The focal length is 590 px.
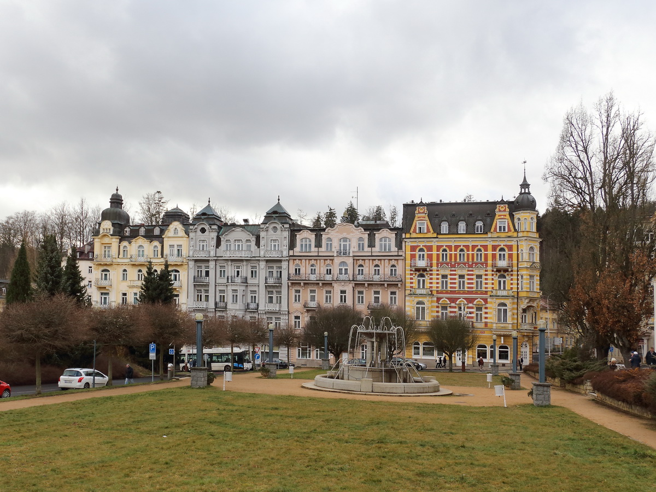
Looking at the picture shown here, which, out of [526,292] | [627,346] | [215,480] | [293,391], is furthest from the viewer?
[526,292]

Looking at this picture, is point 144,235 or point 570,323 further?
point 144,235

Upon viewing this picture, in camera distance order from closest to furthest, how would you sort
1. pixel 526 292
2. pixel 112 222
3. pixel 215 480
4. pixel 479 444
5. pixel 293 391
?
1. pixel 215 480
2. pixel 479 444
3. pixel 293 391
4. pixel 526 292
5. pixel 112 222

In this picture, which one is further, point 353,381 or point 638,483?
point 353,381

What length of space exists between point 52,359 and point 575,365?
34.8 m

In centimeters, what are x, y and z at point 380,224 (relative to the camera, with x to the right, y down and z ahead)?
(589, -244, 6688)

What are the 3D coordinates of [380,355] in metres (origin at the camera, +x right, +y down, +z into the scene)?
(2.88, 5.98, 32.31)

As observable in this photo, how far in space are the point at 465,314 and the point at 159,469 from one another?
5160 centimetres

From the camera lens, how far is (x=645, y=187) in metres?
36.6

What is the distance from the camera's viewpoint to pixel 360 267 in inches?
2544

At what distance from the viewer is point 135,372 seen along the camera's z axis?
4616 centimetres

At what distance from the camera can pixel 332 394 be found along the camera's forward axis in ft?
89.6

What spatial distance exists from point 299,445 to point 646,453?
8759mm

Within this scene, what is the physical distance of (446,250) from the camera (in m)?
62.1

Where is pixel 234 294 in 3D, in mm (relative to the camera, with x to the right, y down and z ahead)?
(-10587, 5495, 67312)

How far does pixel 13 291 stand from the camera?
45.0 meters

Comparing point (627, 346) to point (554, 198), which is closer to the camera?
point (627, 346)

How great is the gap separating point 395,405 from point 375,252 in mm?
41080

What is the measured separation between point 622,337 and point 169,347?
33591 mm

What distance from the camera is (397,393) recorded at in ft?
92.6

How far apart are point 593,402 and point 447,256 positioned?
116 ft

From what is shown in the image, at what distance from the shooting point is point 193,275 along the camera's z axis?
68.4 meters

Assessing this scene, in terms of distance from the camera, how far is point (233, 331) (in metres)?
51.2
